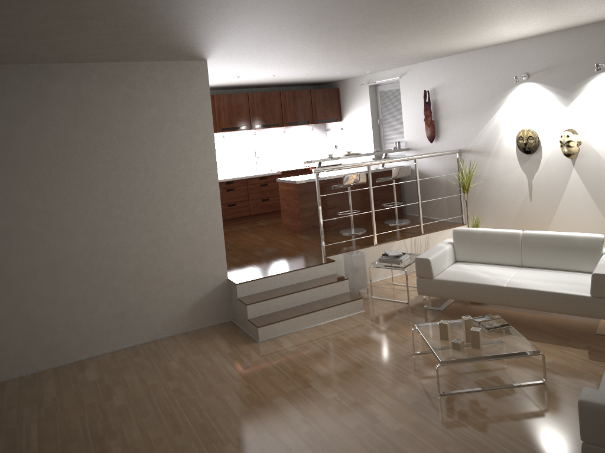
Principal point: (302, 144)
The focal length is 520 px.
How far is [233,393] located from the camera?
401cm

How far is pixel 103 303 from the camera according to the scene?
4982 mm

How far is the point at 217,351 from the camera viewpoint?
4.79 meters

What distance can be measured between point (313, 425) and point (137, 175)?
2867 mm

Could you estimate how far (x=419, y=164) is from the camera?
313 inches

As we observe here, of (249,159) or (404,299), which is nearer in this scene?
(404,299)

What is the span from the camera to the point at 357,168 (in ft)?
28.0

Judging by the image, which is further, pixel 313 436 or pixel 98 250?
pixel 98 250

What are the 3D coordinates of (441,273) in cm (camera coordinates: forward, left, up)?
(526, -141, -132)

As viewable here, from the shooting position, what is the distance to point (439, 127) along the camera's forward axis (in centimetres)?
748

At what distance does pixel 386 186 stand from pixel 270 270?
3.03 m

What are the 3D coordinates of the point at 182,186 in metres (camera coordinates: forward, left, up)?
(5.35, 1.24, -0.44)

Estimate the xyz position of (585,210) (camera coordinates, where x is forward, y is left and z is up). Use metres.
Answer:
(5.61, -3.07, -0.73)

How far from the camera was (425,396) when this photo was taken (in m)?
3.72

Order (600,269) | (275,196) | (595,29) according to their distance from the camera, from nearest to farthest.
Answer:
1. (600,269)
2. (595,29)
3. (275,196)

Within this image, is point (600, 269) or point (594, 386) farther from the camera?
point (600, 269)

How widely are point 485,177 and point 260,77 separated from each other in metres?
3.50

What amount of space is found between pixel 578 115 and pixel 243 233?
4.84 metres

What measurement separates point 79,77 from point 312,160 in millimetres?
3448

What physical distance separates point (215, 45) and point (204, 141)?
123 centimetres

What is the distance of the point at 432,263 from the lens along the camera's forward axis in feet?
17.0

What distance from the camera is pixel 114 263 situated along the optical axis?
5.03 meters

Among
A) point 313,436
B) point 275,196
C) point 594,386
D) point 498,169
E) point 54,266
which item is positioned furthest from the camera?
point 275,196
